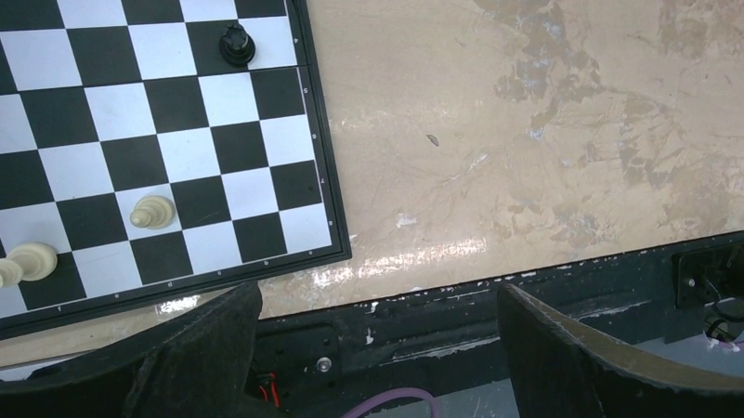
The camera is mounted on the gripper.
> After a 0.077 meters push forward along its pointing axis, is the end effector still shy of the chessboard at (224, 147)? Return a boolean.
True
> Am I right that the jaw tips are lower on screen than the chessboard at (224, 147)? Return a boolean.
True.
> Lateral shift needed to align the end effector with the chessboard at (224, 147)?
My estimate is 12.1 centimeters left.
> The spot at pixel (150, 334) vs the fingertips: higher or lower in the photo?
In the photo, the spot at pixel (150, 334) appears lower than the fingertips.
